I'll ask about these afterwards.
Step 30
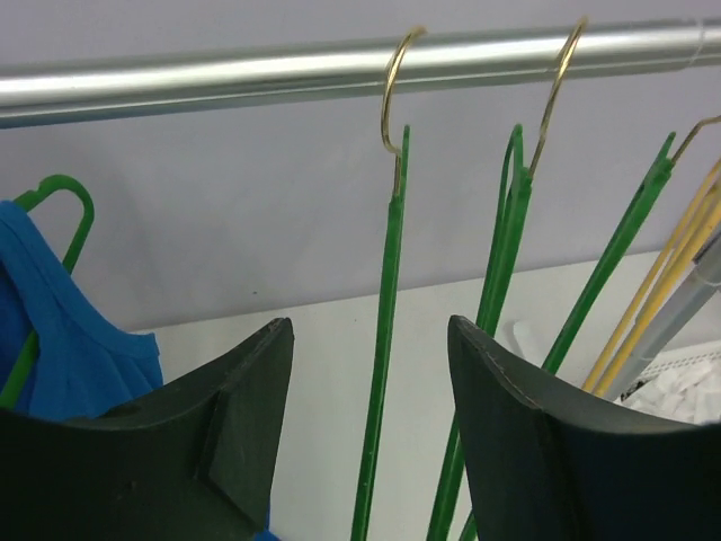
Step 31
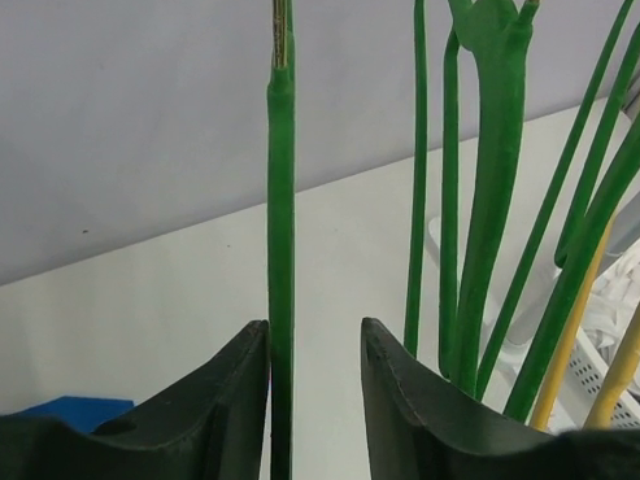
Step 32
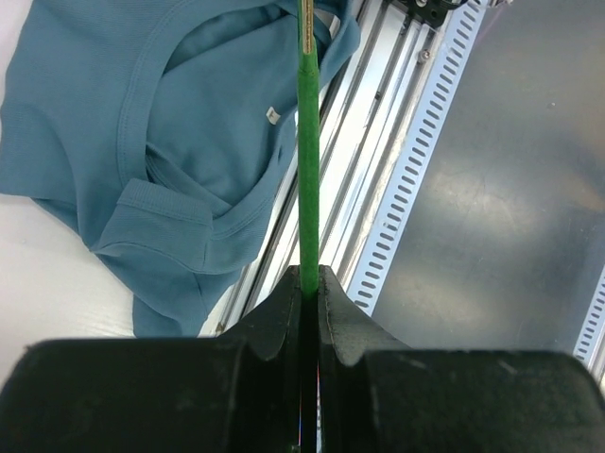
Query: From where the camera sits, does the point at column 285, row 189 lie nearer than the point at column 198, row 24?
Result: no
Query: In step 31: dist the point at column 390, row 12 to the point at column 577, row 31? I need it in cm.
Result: The point at column 390, row 12 and the point at column 577, row 31 sit about 31.7 centimetres from each other.
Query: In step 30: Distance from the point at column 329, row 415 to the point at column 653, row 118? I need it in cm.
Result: The estimated distance from the point at column 329, row 415 to the point at column 653, row 118 is 62.6 centimetres.
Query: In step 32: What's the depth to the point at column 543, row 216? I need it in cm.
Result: From where the picture was taken, the point at column 543, row 216 is about 47.7 centimetres away.
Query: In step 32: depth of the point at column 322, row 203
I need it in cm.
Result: The point at column 322, row 203 is at a depth of 37.2 centimetres.
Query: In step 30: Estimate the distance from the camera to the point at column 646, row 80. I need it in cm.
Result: The estimated depth of the point at column 646, row 80 from the camera is 56.2 centimetres.
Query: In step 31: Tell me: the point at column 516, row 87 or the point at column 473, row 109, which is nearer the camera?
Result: Between the point at column 516, row 87 and the point at column 473, row 109, the one that comes first in depth is the point at column 516, row 87.
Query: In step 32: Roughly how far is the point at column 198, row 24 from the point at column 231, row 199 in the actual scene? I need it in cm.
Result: The point at column 198, row 24 and the point at column 231, row 199 are 13.7 centimetres apart.
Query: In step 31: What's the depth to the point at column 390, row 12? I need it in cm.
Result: The range from the camera to the point at column 390, row 12 is 52.0 centimetres.
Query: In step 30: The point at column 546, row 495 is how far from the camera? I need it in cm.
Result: The picture puts the point at column 546, row 495 at a depth of 6.5 centimetres.
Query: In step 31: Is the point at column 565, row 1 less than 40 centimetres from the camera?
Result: no
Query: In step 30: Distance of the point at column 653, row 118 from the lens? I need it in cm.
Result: The z-distance from the camera to the point at column 653, row 118 is 61.4 centimetres.
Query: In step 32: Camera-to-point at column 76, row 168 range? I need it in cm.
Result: The point at column 76, row 168 appears at a camera distance of 25.3 centimetres.
